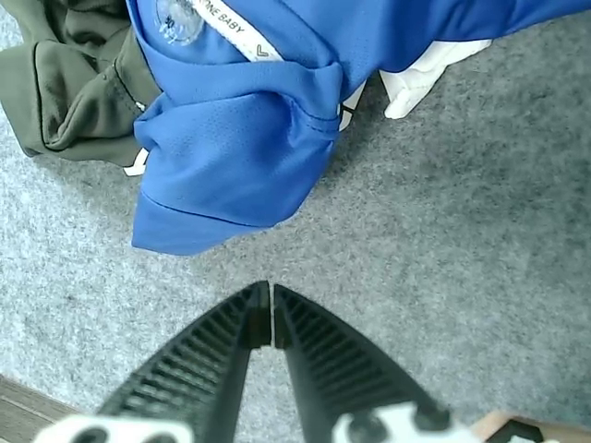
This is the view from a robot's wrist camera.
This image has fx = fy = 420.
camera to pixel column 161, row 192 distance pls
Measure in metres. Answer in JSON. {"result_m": 0.164}
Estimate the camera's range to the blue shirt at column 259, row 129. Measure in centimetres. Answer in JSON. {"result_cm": 15.4}
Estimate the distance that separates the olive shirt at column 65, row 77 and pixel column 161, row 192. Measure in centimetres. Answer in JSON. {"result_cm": 11.0}
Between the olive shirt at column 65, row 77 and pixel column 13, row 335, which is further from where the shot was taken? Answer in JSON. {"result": "pixel column 13, row 335"}
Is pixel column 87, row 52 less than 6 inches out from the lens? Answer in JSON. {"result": false}
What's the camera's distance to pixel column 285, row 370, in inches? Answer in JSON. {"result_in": 9.6}
